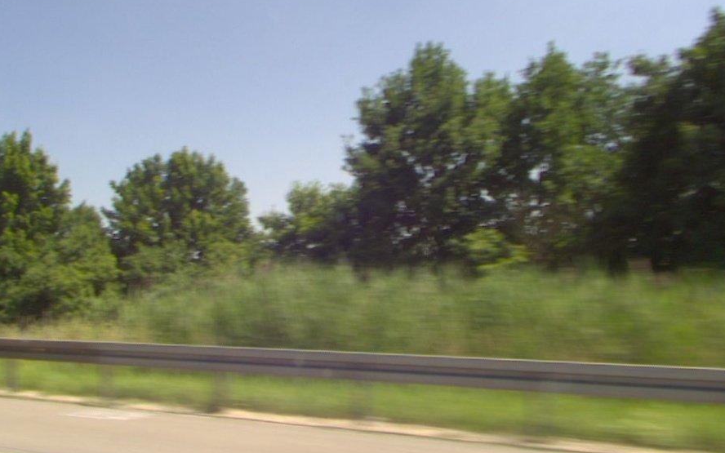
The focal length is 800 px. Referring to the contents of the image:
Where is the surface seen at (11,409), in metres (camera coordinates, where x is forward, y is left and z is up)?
(9.72, 4.49, -2.24)

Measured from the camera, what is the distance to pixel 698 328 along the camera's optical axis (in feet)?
36.0

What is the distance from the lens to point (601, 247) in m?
36.6

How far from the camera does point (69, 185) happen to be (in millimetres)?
46027

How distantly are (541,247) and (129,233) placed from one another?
64.4 feet

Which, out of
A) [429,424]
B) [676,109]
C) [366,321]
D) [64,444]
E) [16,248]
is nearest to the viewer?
[64,444]

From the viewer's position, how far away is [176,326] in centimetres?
1439

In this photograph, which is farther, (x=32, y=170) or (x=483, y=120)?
(x=32, y=170)

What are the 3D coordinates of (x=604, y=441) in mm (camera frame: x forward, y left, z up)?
(8436, -2459, -2127)

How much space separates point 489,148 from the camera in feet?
109

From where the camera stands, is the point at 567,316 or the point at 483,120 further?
the point at 483,120

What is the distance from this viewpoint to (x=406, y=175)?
3333 centimetres

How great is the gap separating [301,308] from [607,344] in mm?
4764

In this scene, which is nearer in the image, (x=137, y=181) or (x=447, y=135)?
(x=447, y=135)

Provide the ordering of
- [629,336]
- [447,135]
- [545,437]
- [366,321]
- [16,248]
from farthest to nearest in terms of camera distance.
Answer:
[16,248] → [447,135] → [366,321] → [629,336] → [545,437]

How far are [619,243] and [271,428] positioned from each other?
28.7 meters

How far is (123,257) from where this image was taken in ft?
129

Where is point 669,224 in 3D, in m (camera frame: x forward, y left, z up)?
(30.27, -10.89, -0.01)

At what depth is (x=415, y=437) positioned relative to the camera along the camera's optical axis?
8.47m

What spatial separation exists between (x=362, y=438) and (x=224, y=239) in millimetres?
32287

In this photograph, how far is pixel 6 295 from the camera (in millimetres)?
39346

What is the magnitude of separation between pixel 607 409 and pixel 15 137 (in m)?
42.4

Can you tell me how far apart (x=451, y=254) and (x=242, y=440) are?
29096mm
